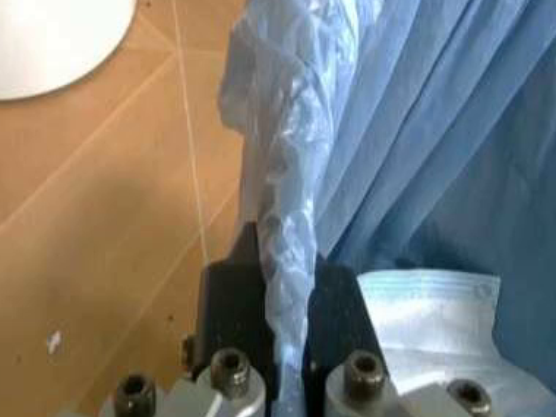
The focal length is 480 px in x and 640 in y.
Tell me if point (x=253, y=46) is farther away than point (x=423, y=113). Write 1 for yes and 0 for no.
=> 0
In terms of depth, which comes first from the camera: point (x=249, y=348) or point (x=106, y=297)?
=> point (x=249, y=348)
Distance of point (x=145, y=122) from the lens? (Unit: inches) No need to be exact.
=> about 21 inches
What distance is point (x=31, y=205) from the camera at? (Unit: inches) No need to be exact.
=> about 17 inches
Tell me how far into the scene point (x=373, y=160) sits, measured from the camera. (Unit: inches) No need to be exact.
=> about 8 inches
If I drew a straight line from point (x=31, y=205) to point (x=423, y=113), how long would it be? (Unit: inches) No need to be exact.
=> about 15 inches
